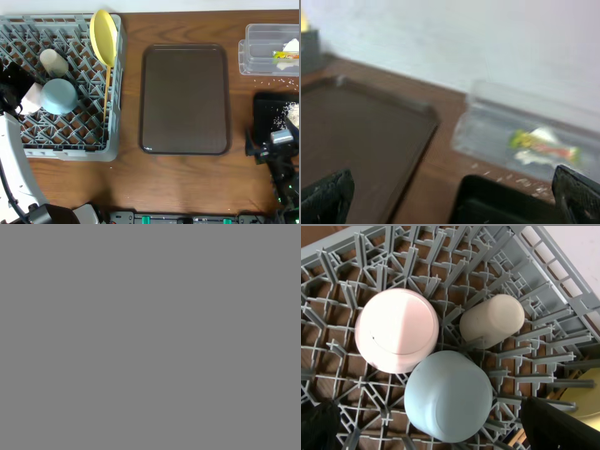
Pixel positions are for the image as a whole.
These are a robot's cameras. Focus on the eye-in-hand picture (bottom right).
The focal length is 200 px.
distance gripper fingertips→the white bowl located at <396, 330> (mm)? ~163 millimeters
